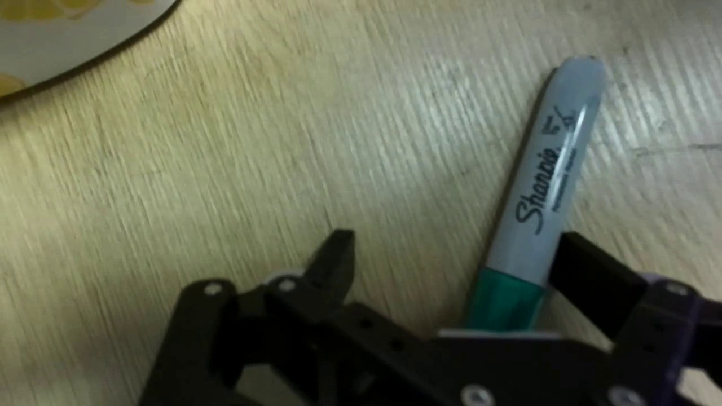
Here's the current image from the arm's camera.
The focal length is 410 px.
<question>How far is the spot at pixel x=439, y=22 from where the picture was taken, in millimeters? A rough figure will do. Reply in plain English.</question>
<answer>The camera sees the spot at pixel x=439, y=22 at a depth of 167 millimeters.</answer>
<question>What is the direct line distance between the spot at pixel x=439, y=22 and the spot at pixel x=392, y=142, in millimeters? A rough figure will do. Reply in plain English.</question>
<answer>Measured point to point, the spot at pixel x=439, y=22 and the spot at pixel x=392, y=142 are 53 millimeters apart.</answer>
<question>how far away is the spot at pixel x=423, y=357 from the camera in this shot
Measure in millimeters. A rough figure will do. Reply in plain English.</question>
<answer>The spot at pixel x=423, y=357 sits 79 millimeters from the camera.</answer>
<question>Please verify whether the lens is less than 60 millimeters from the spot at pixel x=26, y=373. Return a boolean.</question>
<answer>False</answer>
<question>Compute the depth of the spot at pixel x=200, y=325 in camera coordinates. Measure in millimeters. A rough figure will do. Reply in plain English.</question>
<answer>The spot at pixel x=200, y=325 has a depth from the camera of 95 millimeters.</answer>
